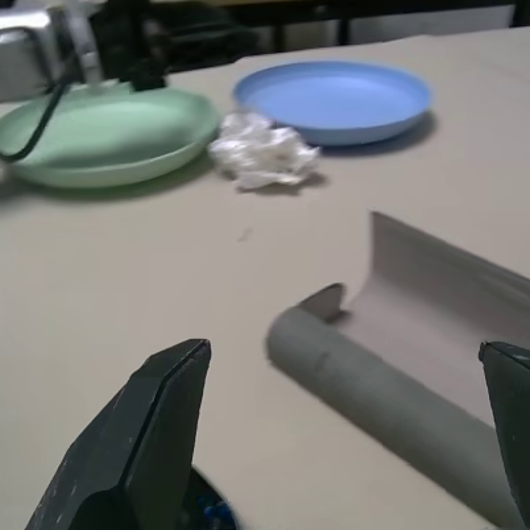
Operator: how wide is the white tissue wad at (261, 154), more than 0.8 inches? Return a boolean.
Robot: True
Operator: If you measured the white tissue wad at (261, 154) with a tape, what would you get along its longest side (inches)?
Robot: About 2.9 inches
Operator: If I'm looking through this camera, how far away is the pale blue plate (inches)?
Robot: About 20.8 inches
